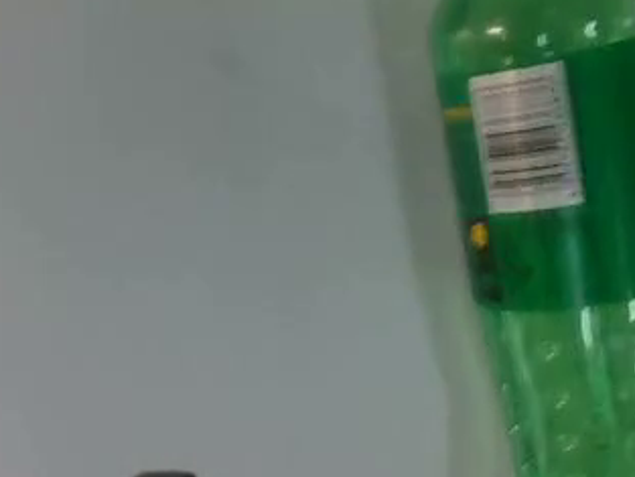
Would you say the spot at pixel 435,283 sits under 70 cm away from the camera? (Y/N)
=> Y
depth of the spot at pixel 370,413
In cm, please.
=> 35.1
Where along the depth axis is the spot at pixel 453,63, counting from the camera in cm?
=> 31.2
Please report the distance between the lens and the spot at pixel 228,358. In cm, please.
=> 34.2
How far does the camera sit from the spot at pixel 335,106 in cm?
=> 34.0
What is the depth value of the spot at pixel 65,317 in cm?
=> 33.4
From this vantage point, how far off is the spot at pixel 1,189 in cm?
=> 32.7
